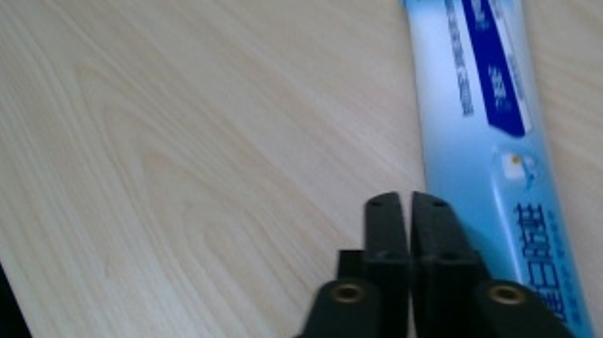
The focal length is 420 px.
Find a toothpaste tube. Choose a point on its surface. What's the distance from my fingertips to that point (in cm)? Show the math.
Where the fingertips would meet: at (394, 218), depth ≈ 11.2 cm
Toothpaste tube: at (487, 167), depth ≈ 14.3 cm
Ahead = object depth - fingertip depth = 14.3 - 11.2 = 3.1 cm
Right of the fingertips ≈ 3.4 cm
Down from the fingertips ≈ -1.6 cm
Straight-line distance = √(ahead² + right² + down²) = √(3.1² + 3.4² + (-1.6)²) = 4.9 cm
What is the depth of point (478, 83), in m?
0.160
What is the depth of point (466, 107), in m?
0.156
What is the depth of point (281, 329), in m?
0.139
